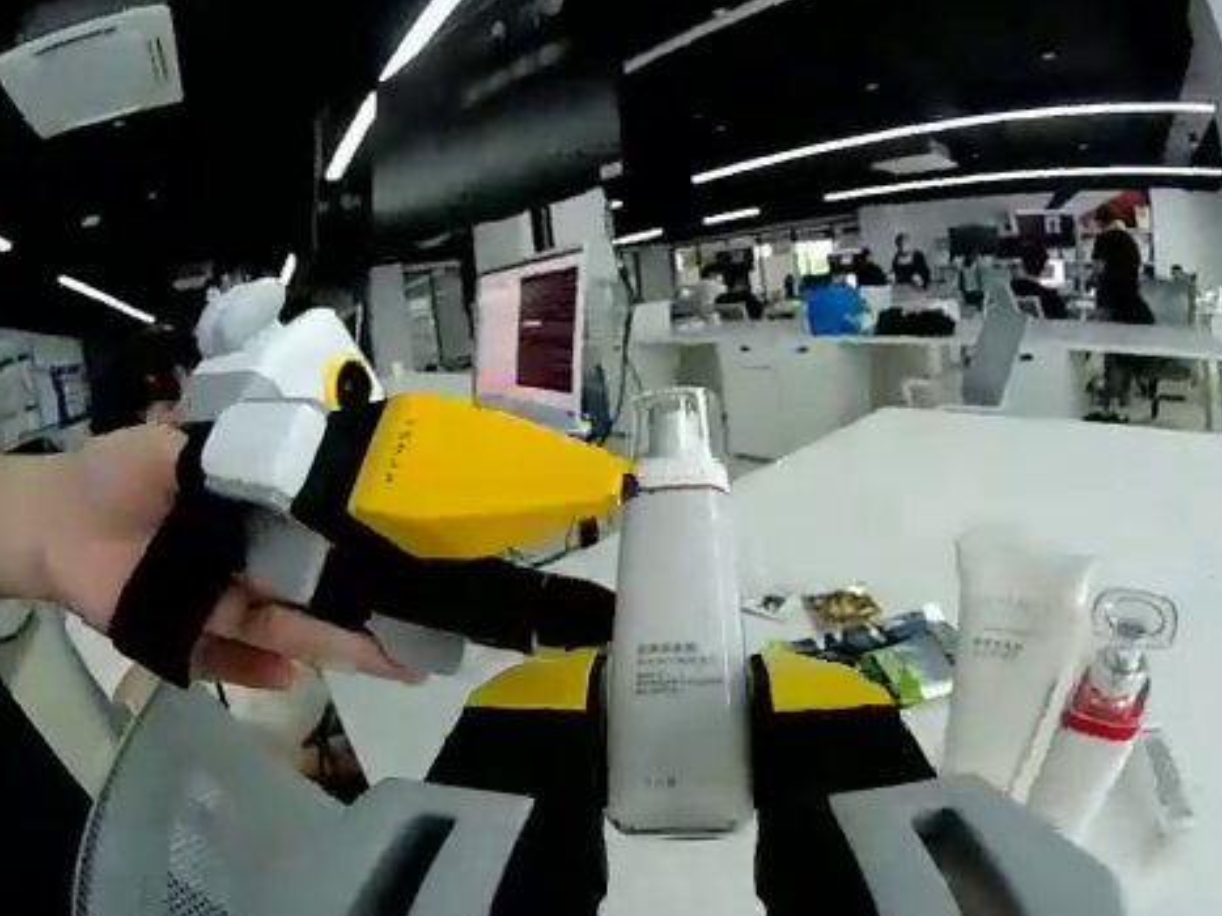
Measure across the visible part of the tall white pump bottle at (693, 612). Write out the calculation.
Real size ≈ 2.5 cm
Opposite edges: (616, 612), (739, 612)
Size in the image = 739 - 616 = 123 px
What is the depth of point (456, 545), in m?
0.10
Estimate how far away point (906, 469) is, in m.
0.81
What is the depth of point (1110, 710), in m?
0.14
